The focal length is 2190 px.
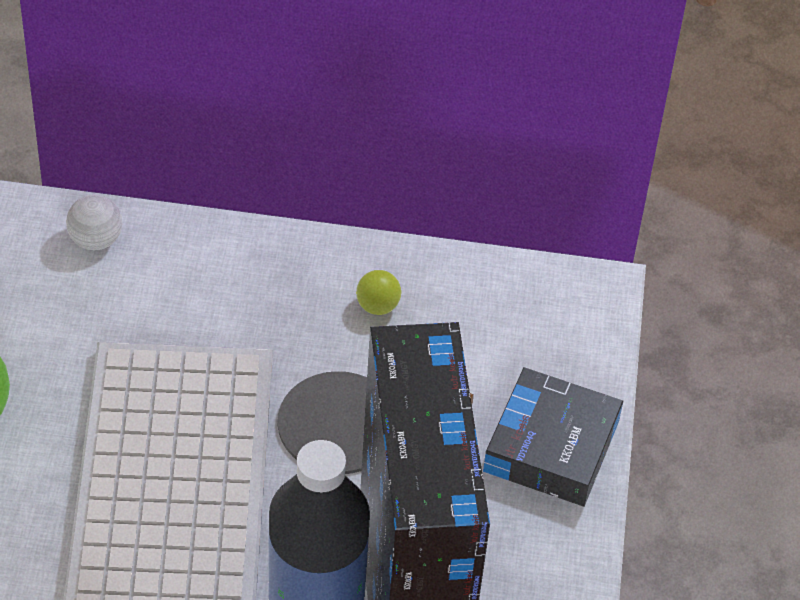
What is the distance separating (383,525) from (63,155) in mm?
804

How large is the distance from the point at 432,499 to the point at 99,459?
0.344 metres

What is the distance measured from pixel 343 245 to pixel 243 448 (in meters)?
0.218

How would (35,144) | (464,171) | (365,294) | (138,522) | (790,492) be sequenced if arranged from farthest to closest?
(35,144) > (790,492) > (464,171) > (365,294) > (138,522)

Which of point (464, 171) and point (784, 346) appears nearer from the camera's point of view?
point (464, 171)

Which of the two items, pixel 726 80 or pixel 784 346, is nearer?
pixel 784 346

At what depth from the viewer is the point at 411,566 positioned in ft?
4.331

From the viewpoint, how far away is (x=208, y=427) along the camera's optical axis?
5.170ft

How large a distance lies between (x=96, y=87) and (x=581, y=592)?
28.33 inches

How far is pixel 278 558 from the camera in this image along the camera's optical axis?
4.581 feet

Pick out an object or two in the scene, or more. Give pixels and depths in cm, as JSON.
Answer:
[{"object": "box", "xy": [553, 436], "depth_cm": 157.2}]

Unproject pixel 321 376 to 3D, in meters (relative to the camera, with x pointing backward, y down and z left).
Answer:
(-1.625, 0.057, 0.058)

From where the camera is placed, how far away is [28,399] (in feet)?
5.264

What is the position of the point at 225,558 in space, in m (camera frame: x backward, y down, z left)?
(-1.508, 0.178, 0.120)

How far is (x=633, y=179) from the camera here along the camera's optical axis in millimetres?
1975

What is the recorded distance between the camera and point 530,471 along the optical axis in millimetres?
1560

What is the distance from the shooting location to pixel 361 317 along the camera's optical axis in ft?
5.468

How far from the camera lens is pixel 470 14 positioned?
1.844m
